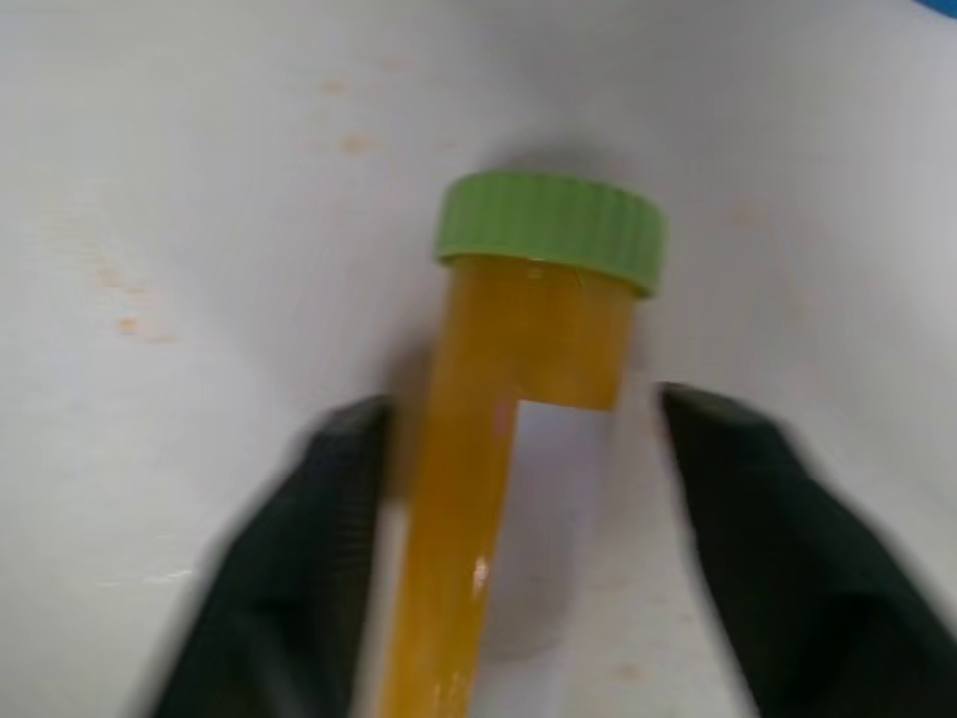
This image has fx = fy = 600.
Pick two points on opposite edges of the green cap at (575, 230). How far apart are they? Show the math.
True size ≈ 3.4 cm
Endpoints: (444, 207), (664, 246)
Size in the image = √((664 - 444)² + (246 - 207)²) = 223 px
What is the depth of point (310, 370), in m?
0.111
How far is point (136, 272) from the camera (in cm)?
10.9
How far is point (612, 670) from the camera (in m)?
0.087
